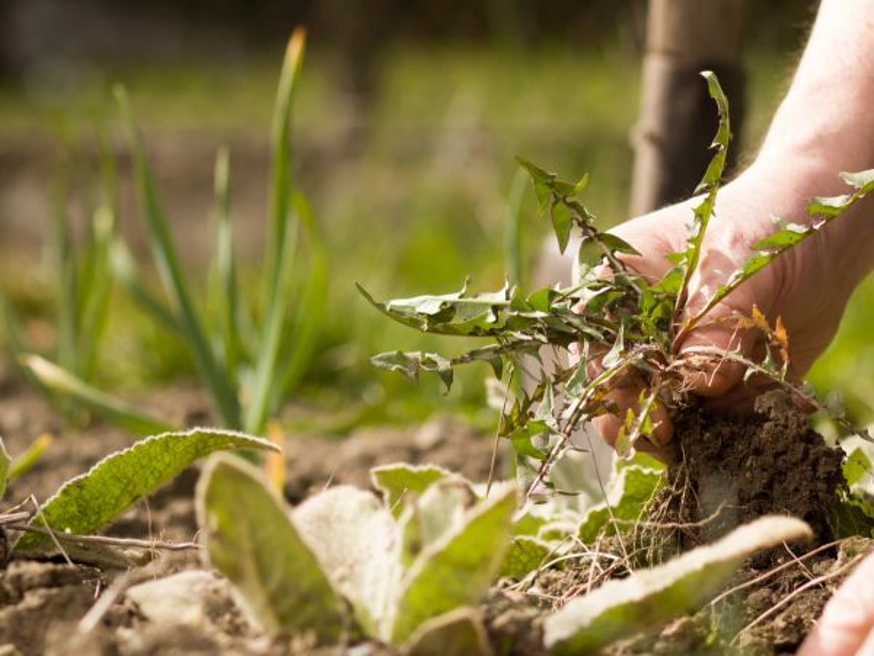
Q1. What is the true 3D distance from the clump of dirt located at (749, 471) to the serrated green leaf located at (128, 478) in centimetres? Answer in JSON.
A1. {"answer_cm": 24.2}

